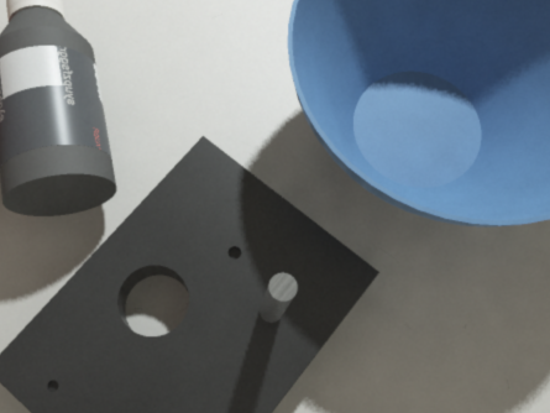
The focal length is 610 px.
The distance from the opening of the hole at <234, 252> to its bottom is 0.5 centimeters.
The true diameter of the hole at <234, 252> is 0.7 centimeters.
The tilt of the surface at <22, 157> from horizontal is 21°.
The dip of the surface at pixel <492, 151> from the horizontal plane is 53°.
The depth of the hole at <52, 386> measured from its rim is 0.3 centimeters.
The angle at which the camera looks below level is 71°.
